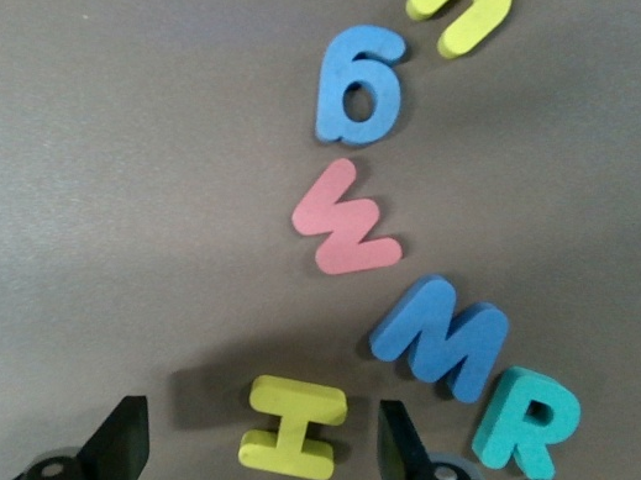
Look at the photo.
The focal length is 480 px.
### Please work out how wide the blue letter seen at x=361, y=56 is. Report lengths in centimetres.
2 centimetres

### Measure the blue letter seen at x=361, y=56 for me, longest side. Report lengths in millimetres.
33 millimetres

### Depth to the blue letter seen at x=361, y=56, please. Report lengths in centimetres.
14 centimetres

